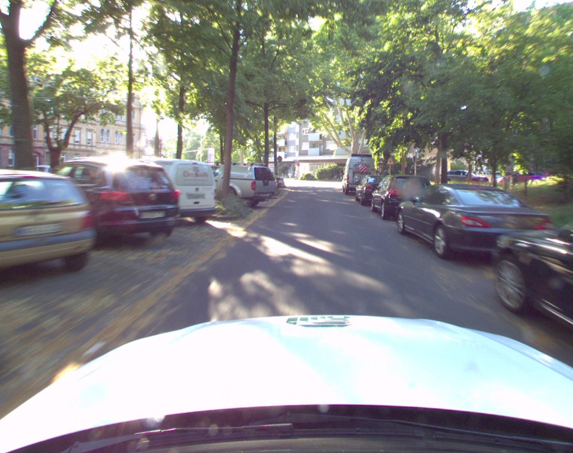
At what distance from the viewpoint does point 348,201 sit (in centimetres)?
2029

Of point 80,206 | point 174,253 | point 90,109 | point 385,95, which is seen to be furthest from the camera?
point 90,109

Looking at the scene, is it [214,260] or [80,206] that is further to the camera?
[214,260]

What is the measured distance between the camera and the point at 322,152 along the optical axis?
69914 millimetres

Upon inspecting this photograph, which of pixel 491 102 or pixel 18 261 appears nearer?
pixel 18 261

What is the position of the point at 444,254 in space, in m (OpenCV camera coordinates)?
(2.81, 0.48, 6.87)

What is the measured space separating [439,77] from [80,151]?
6164cm

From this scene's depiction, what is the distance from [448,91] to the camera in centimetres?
1119

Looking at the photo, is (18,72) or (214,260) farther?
(18,72)

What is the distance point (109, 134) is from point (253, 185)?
61181 millimetres

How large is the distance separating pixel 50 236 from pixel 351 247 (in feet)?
16.3

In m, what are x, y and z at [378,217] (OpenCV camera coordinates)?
(3.08, -0.33, 12.89)

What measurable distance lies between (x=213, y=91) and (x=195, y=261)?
48.2ft

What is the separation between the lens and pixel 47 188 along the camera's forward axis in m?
5.43

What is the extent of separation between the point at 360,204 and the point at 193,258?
40.2 ft

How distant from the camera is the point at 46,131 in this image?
54.3 m

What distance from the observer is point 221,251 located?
299 inches

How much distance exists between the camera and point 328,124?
186ft

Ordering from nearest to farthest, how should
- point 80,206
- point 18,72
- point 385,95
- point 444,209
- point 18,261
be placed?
1. point 18,261
2. point 80,206
3. point 444,209
4. point 18,72
5. point 385,95

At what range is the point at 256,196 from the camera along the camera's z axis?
1641 centimetres

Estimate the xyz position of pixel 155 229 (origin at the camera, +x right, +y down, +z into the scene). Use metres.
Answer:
(-2.76, 0.03, 8.63)

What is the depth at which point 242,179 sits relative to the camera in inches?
638

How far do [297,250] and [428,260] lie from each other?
2.39 m
